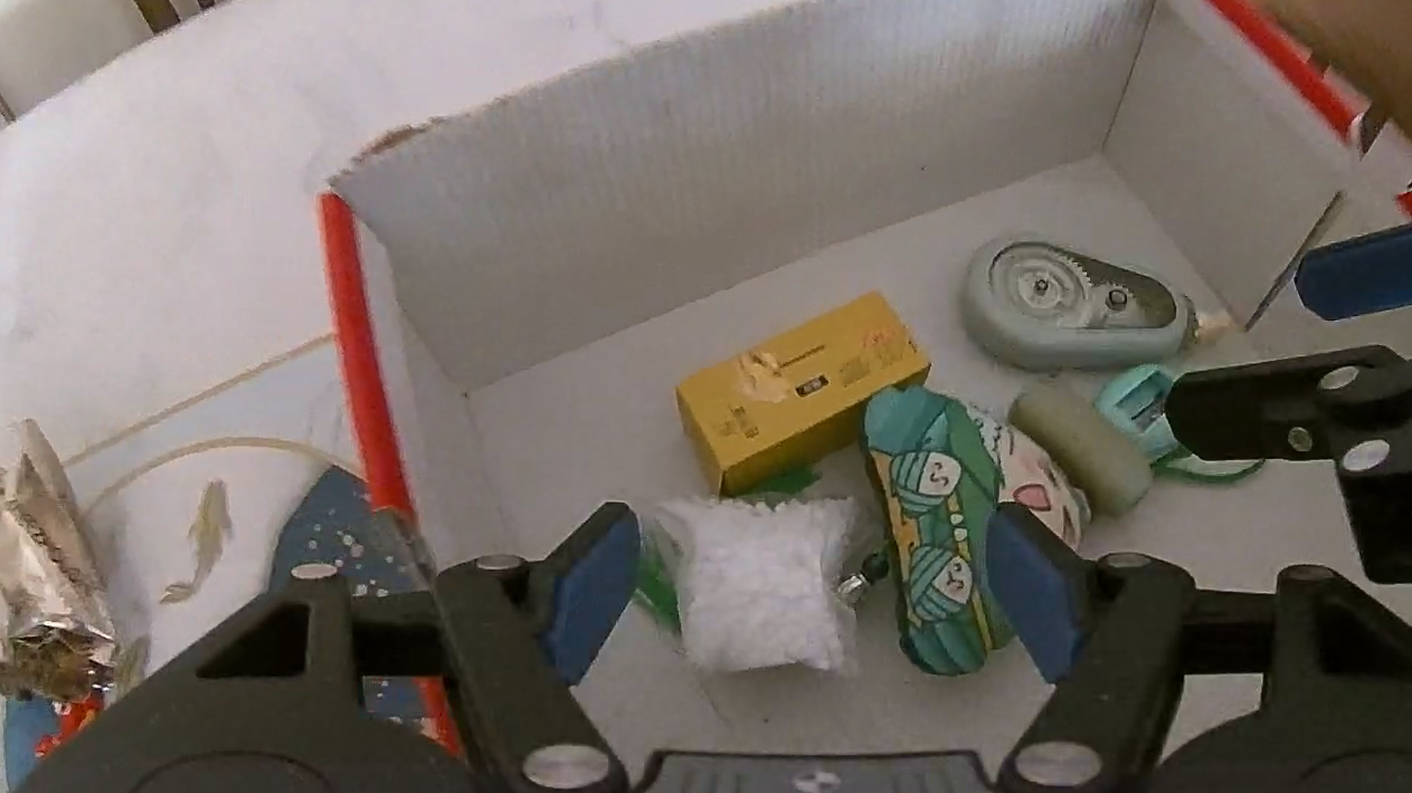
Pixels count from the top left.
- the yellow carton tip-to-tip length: 7.1 centimetres
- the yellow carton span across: 3.7 centimetres
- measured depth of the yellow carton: 23.5 centimetres
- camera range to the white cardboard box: 23.8 centimetres
